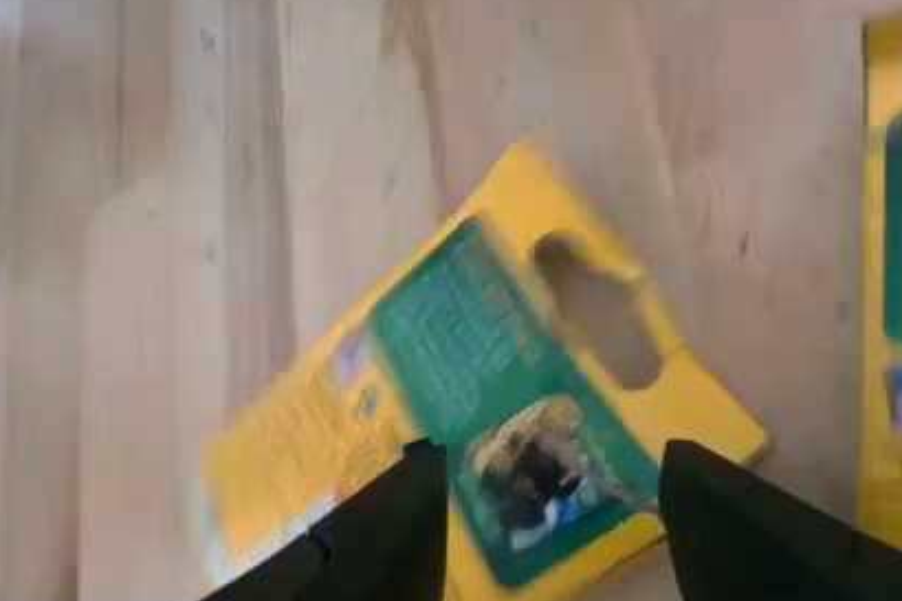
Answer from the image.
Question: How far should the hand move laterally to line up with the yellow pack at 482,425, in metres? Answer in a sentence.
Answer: In the left-right direction, the yellow pack at 482,425 is displaced from the claw by 0.011 m left.

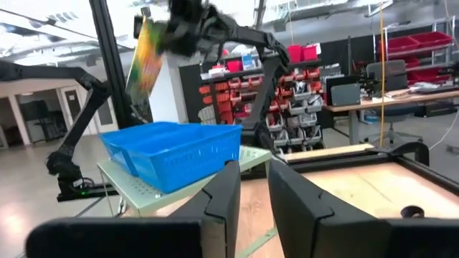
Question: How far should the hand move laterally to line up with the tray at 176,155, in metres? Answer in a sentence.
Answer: In the left-right direction, the tray at 176,155 is displaced from the claw by 0.076 m left.

